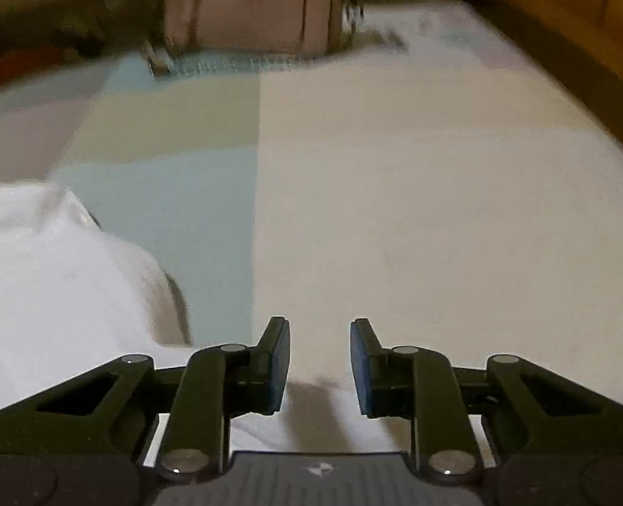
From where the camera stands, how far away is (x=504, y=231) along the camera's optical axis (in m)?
0.26

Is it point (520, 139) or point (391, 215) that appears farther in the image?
point (520, 139)

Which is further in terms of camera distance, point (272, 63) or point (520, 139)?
point (272, 63)

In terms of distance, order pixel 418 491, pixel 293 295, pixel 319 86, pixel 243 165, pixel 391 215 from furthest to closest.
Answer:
pixel 319 86, pixel 243 165, pixel 391 215, pixel 293 295, pixel 418 491

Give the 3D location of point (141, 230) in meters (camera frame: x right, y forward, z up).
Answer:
(-0.106, 0.271, 0.013)

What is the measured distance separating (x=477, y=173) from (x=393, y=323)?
0.14 m

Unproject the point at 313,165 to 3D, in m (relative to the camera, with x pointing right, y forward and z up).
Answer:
(0.001, 0.311, 0.061)

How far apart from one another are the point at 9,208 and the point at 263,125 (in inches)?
8.22

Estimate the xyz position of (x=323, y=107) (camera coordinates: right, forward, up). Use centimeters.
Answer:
(1.0, 36.7, 12.1)

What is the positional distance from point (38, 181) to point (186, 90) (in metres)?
0.17

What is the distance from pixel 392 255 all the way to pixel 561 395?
17.7 centimetres

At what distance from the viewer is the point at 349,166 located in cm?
30.8

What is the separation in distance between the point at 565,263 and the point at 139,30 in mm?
561

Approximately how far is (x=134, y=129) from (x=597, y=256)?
36.3 cm

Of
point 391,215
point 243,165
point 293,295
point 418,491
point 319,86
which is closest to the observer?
point 418,491

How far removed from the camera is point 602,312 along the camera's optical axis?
0.697 ft

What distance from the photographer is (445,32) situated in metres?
0.50

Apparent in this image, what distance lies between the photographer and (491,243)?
25.4 cm

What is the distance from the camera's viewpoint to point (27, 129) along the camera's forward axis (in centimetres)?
37.3

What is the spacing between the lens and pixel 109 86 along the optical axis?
0.42 metres

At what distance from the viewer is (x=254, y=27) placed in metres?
0.43

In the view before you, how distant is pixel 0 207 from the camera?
11.05 inches

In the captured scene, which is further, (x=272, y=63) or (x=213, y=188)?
(x=272, y=63)
